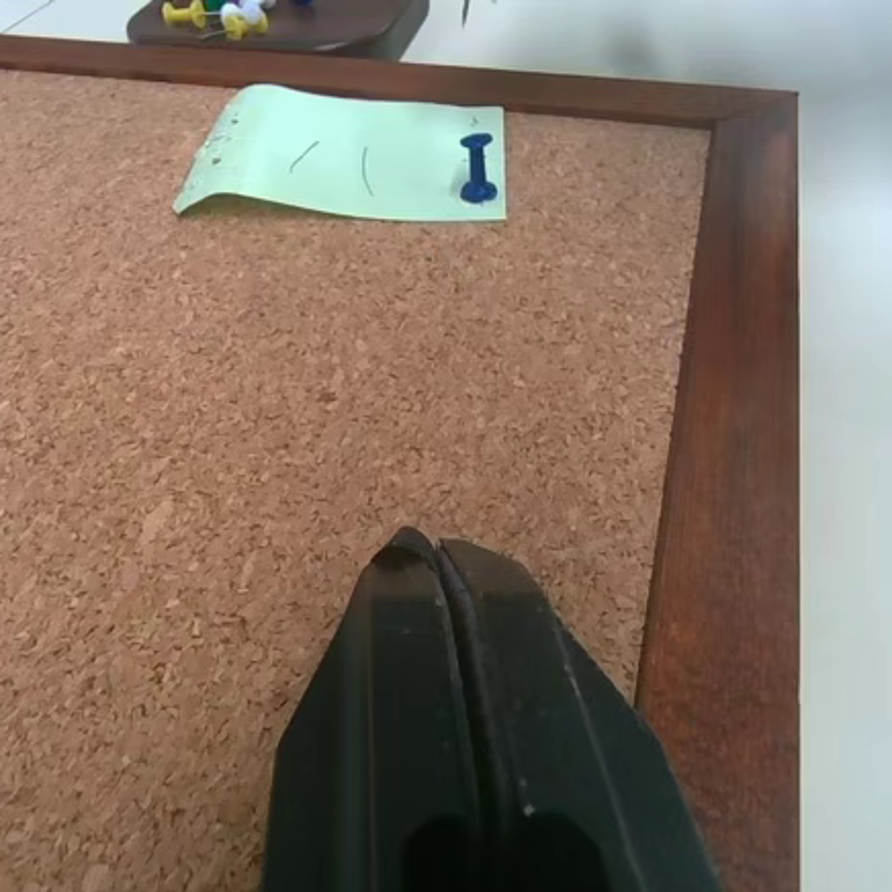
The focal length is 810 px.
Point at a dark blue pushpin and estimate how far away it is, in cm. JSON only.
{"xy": [479, 189], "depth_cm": 17.2}
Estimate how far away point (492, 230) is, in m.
0.16
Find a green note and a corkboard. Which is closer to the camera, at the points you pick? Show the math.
Green note: at (357, 158), depth ≈ 18.3 cm
Corkboard: at (70, 451), depth ≈ 12.8 cm
Comparison: 12.8 < 18.3
Closer: corkboard
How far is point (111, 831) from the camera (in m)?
0.09
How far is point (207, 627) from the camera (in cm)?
10.6
